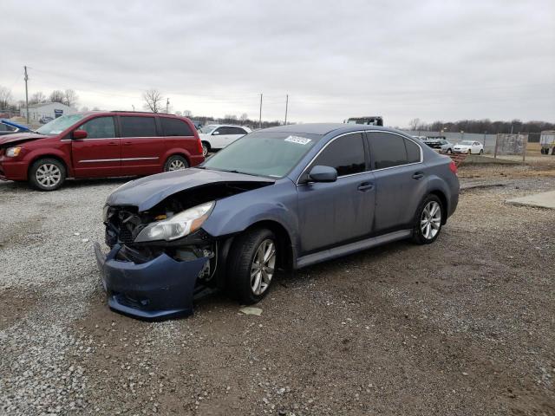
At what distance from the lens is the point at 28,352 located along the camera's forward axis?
9.95 ft

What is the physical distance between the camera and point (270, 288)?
13.4 feet

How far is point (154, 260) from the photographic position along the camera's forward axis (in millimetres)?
3359

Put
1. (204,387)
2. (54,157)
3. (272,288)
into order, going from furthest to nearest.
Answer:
(54,157), (272,288), (204,387)

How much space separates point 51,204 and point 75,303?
16.3ft

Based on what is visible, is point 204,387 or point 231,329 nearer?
point 204,387

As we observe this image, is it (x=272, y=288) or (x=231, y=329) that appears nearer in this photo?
(x=231, y=329)

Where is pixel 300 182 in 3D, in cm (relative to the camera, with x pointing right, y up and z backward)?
(22, 25, -425)

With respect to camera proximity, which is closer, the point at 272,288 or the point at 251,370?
the point at 251,370

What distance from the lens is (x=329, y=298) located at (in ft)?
13.5

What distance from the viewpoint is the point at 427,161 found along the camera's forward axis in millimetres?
5863

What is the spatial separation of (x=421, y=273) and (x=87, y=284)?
3.49 meters

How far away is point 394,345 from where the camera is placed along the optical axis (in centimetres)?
335

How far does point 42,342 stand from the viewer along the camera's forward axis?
3162mm

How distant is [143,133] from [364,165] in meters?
7.19

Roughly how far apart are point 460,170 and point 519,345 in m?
18.0

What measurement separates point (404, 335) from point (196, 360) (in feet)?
5.33

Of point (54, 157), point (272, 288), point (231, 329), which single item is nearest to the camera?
point (231, 329)

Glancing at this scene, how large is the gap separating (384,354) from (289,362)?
0.72 m

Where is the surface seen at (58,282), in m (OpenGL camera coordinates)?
(-2.12, -0.72, -4.29)

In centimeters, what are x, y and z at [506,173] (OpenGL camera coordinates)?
(911, 137, -1764)

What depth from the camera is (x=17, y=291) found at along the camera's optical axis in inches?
159

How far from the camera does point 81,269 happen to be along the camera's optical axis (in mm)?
4633
